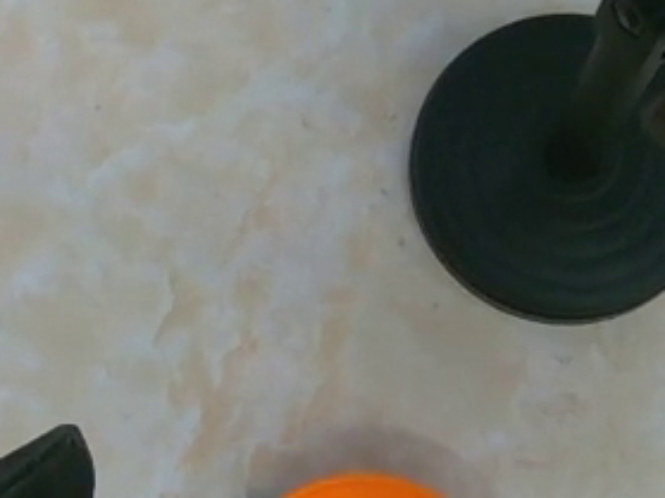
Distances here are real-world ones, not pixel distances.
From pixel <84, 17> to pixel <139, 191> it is 7.1 centimetres.
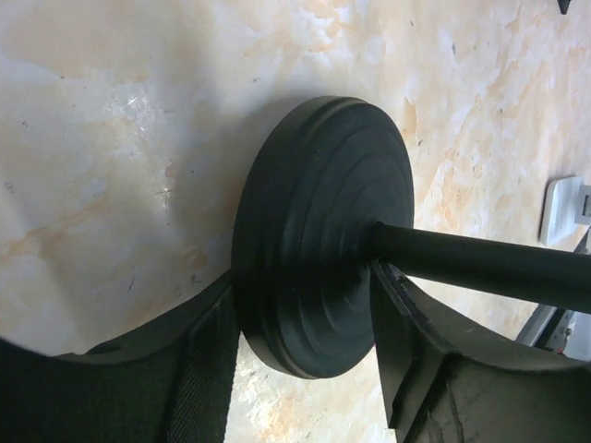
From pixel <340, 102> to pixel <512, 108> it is 21.1 centimetres.
